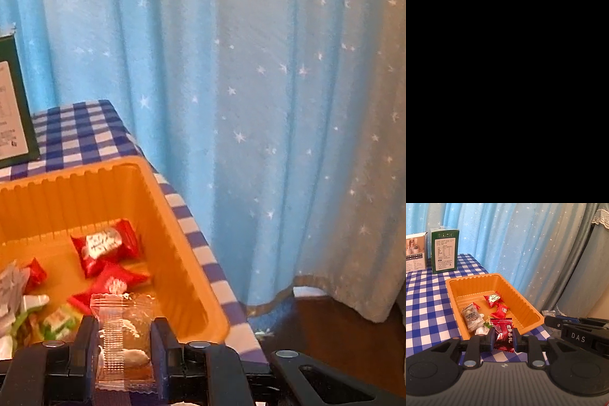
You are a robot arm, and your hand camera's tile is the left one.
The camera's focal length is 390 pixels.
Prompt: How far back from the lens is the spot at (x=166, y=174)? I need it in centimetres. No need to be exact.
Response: The spot at (x=166, y=174) sits 102 centimetres from the camera.

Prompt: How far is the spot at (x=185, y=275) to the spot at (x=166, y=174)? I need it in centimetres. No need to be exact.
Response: Measured in 3D, the distance from the spot at (x=185, y=275) to the spot at (x=166, y=174) is 74 centimetres.

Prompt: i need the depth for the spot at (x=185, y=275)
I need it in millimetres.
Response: From the viewpoint of this photo, the spot at (x=185, y=275) is 295 millimetres away.

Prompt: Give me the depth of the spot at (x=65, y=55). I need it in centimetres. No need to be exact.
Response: Seen from the camera, the spot at (x=65, y=55) lies at a depth of 76 centimetres.

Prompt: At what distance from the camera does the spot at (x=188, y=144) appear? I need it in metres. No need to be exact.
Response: The spot at (x=188, y=144) lies at roughly 0.94 metres from the camera.

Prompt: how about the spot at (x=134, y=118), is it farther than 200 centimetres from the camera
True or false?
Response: false

